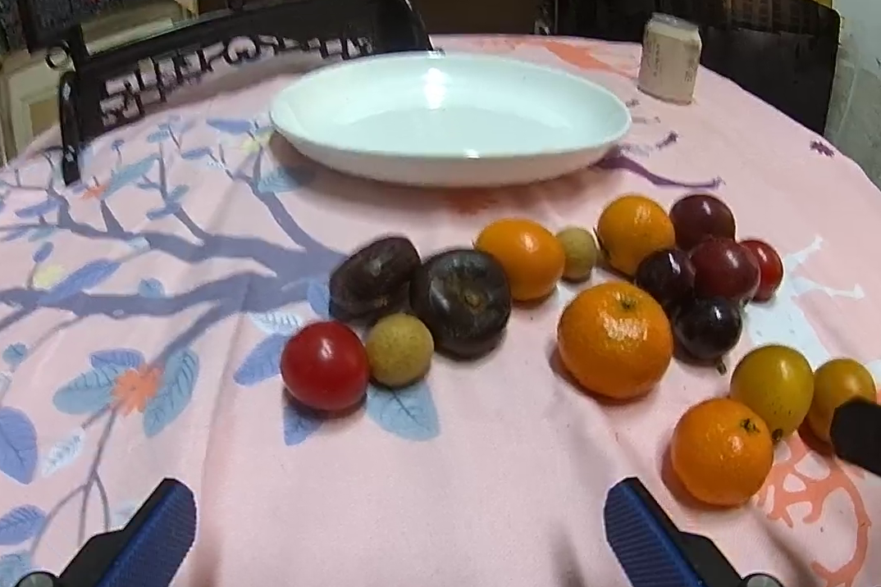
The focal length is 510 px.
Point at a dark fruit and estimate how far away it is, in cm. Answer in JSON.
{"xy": [459, 288], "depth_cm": 19.0}
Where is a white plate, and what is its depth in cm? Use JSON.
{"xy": [399, 118], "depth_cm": 36.4}
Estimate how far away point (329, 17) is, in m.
0.449
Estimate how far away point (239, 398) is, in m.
0.185
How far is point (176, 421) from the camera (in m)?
0.177
